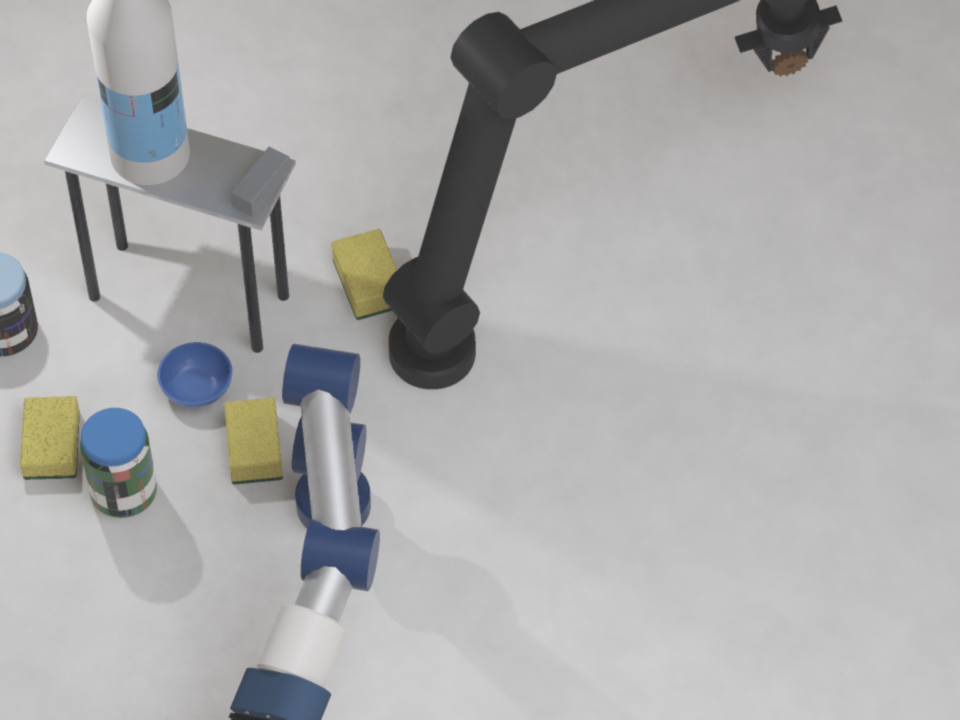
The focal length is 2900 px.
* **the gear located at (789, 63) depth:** 3.38 m
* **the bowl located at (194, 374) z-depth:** 3.34 m
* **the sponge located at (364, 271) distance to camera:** 3.38 m
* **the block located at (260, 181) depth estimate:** 3.14 m
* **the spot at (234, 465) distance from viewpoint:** 3.23 m
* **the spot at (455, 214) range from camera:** 3.13 m
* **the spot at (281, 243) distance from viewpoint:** 3.31 m
